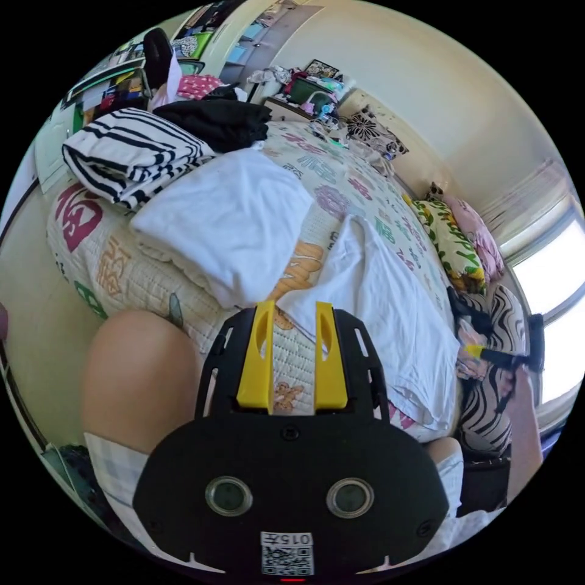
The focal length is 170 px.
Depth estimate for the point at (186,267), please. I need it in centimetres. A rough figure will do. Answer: approx. 13cm
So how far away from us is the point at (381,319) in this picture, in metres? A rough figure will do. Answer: approx. 0.28m
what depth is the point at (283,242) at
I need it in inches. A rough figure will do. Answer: approx. 7in
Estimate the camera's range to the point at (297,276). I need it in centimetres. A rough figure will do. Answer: approx. 24cm
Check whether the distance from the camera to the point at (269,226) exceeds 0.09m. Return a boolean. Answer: true
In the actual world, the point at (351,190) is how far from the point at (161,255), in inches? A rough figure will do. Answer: approx. 22in
